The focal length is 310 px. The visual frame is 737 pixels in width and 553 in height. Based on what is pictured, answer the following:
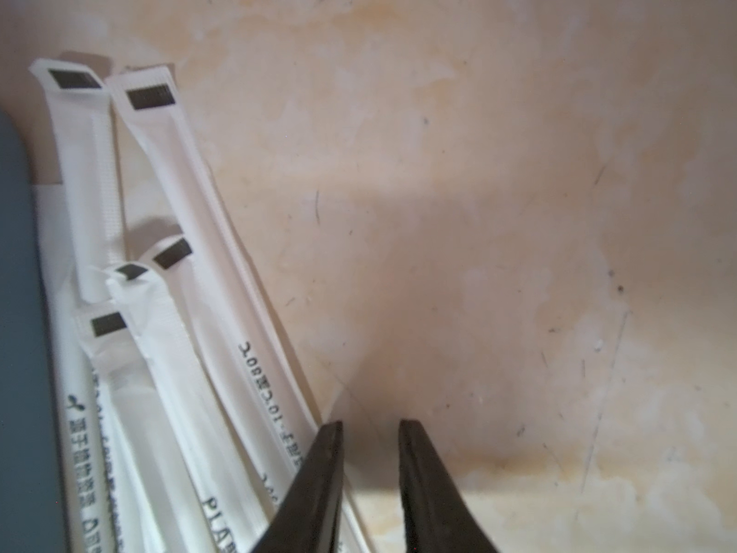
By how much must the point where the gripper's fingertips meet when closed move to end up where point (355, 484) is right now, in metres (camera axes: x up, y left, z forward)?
(-0.013, 0.003, 0.006)

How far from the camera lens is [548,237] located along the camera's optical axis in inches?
3.69

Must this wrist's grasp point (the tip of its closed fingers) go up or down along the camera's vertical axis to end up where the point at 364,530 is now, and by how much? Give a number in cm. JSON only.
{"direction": "down", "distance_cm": 2.8}

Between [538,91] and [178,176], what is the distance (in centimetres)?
10.5

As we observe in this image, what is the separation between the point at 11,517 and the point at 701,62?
0.719 ft

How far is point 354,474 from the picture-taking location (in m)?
0.101

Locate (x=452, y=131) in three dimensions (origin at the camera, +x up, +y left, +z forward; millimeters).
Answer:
(39, -24, 89)

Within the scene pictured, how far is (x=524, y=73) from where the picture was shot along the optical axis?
0.088m

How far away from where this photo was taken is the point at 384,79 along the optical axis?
0.087m

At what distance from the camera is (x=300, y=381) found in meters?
0.097

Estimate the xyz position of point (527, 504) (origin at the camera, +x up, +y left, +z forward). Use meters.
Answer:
(-0.070, -0.053, 0.104)

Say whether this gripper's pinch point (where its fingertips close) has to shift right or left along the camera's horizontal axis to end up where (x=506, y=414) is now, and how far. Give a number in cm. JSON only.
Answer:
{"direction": "right", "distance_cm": 4.5}

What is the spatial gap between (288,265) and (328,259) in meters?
0.012

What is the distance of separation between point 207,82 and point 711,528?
207 mm

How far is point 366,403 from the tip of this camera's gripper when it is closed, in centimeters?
1.3

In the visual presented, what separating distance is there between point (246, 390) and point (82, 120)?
85mm

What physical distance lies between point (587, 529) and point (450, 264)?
96mm

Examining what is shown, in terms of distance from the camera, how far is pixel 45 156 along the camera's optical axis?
8.5 cm

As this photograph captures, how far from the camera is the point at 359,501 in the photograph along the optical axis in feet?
0.335

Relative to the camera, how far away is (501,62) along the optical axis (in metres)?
0.088

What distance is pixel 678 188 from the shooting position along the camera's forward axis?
0.093 m

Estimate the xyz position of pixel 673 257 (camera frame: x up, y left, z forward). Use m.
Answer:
(0.005, -0.092, 0.095)
